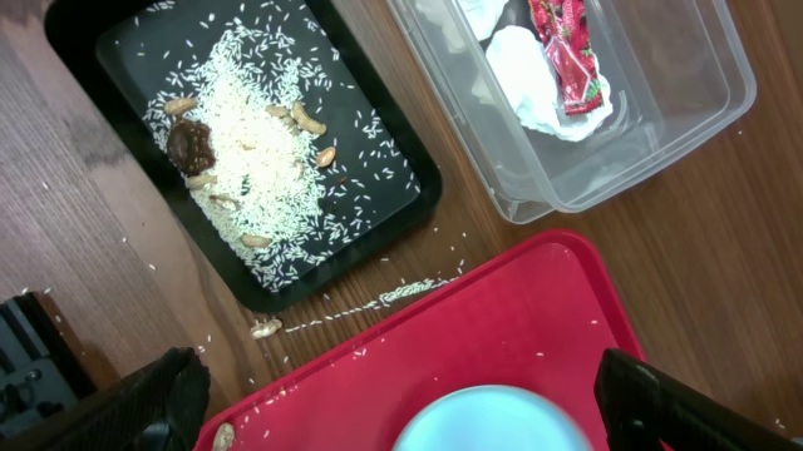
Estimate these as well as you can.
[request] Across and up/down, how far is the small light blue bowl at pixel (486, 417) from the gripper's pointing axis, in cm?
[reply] 7.7 cm right, 24.7 cm down
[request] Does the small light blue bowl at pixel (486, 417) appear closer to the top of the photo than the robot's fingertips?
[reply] no
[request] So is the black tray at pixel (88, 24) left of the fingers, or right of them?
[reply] left
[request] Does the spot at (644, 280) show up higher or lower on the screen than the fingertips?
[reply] higher
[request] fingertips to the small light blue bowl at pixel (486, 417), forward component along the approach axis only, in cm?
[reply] 18.4 cm
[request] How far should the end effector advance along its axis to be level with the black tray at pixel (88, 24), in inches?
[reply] 10.7 in
